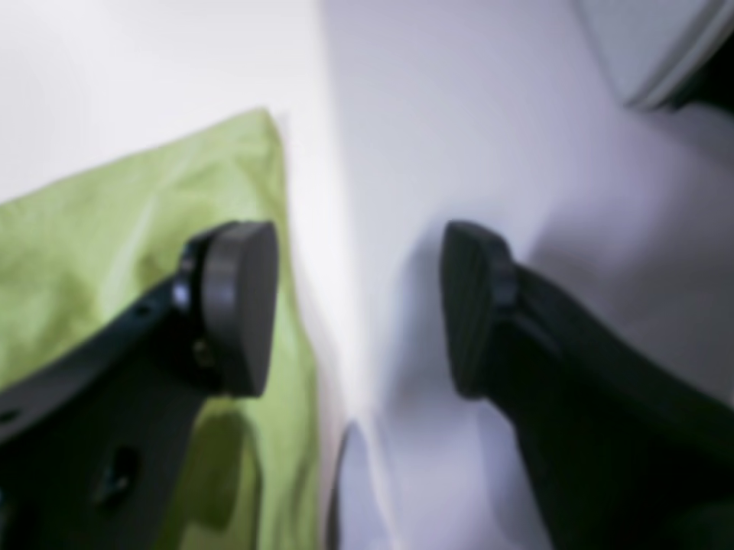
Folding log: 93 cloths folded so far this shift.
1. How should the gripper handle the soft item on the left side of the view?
Pinch a fold or edge of the fabric gently and lift it slowly so it doesn't slip or snag.
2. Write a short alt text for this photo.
A blurry close view of an open dark gripper above a pale surface with green cloth on the left.
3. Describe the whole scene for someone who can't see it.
Two dark gripper fingers reach in from the lower left and lower right over a pale surface. A piece of green fabric lies on the left, partly behind one finger. The picture is blurry, and part of a grey object shows in the top right corner.
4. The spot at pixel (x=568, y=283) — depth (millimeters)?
211 mm
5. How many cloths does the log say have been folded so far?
The log says 93 cloths have been folded so far.
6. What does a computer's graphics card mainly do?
It works out and produces the images that are shown on the screen.
